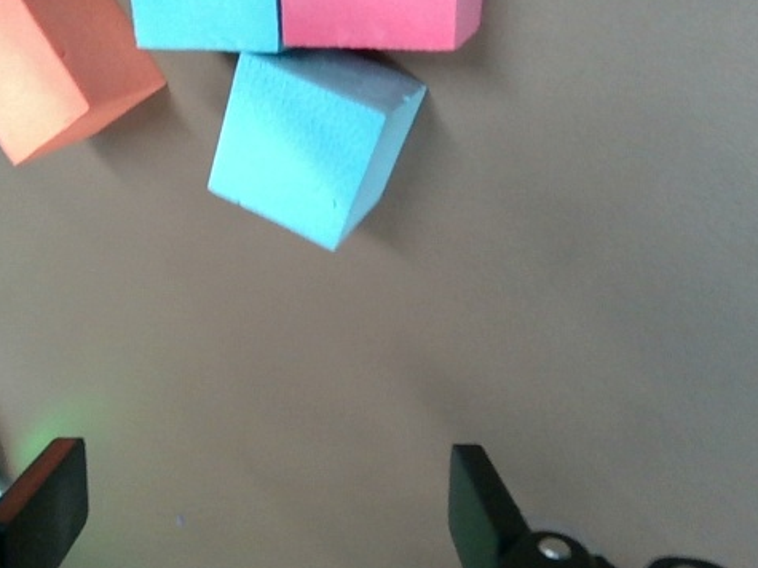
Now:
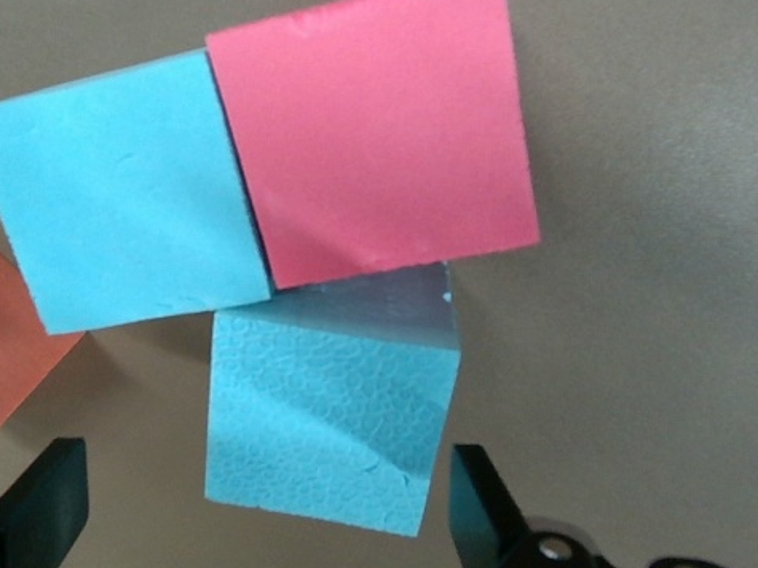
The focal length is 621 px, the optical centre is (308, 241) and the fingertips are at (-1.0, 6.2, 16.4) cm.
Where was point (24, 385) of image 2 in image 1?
[117, 96]
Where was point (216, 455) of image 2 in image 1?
[220, 156]
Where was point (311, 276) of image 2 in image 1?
[306, 40]
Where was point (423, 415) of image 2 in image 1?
[355, 157]
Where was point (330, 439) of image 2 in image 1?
[293, 162]
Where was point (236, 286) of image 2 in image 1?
[258, 36]
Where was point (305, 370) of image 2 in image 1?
[287, 107]
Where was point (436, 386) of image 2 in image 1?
[366, 137]
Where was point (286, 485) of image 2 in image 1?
[258, 189]
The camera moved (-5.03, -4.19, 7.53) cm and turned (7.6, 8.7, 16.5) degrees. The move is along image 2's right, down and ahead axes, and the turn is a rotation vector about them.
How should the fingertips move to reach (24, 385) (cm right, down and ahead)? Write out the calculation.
Same point in image 1: (117, 96)
Lens distortion: small
Corrected for the turn = (117, 96) rotated by (-7.6, -8.7, -16.5) degrees = (-11, 250)
Parallax in y = 250 - 385 = -135 px
Pixels from centre = 250 - 241 = 9 px
Depth = (focal length * move down - pixels from centre * move ahead) / parallax = (621 * (-4.19) - 9 * 7.53) / (-135) = (-2601.99 - 67.77) / (-135) = -2669.76 / (-135) = 19.8 cm
Right of the camera = (x - centre x) * depth / focal length = (24 - 308) * 19.8 / 621 = -9.1 cm
Down from the camera = (y - centre y) * depth / focal length = (385 - 241) * 19.8 / 621 = 4.6 cm
Offset = (right, down, depth) - fingertips = (-9.1, 4.6, 19.8) - (-1.0, 6.2, 16.4) = (-8.1, -1.6, 3.4) cm
Between the fingers? no
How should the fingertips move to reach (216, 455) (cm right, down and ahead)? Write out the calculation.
Same point in image 1: (220, 156)
Lens distortion: small
Corrected for the turn = (220, 156) rotated by (-7.6, -8.7, -16.5) degrees = (114, 279)
Parallax in y = 279 - 455 = -176 px
Pixels from centre = 279 - 241 = 38 px
Depth = (focal length * move down - pixels from centre * move ahead) / parallax = (621 * (-4.19) - 38 * 7.53) / (-176) = (-2601.99 - 286.14) / (-176) = -2888.13 / (-176) = 16.4 cm
Right of the camera = (x - centre x) * depth / focal length = (216 - 308) * 16.4 / 621 = -2.4 cm
Down from the camera = (y - centre y) * depth / focal length = (455 - 241) * 16.4 / 621 = 5.7 cm
Offset = (right, down, depth) - fingertips = (-2.4, 5.7, 16.4) - (-1.0, 6.2, 16.4) = (-1.4, -0.5, 0.0) cm
Between the fingers? yes
